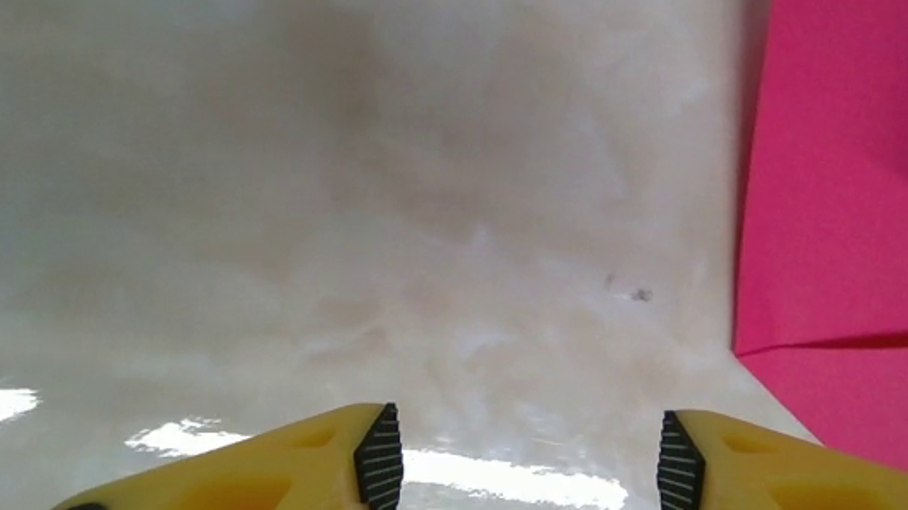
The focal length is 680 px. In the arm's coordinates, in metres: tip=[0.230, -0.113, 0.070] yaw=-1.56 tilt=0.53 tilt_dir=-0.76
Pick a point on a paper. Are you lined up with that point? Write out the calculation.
Paper: pixel (881, 170)
Where the gripper would land: (430, 327)
Error right in the picture ~ 0.118 m
Error up in the picture ~ 0.033 m
Picture right, in the arm's axes = (cos(yaw), sin(yaw)) = (cos(-1.56), sin(-1.56)) = (0.011, -1.000)
Picture up, in the arm's axes = (-sin(yaw), cos(yaw)) = (1.000, 0.011)
Move = error right * picture right + error up * picture up = 0.118 * (0.011, -1.000) + 0.033 * (1.000, 0.011) = (0.034, -0.118) m
Goal = tip + move = (0.230, -0.113) + (0.034, -0.118) = (0.264, -0.231) m
Length of the move = sqrt(0.034**2 + (-0.118)**2) = 0.123 m
Lined up (within 0.02 m)? 0.123 >= 0.02, so no
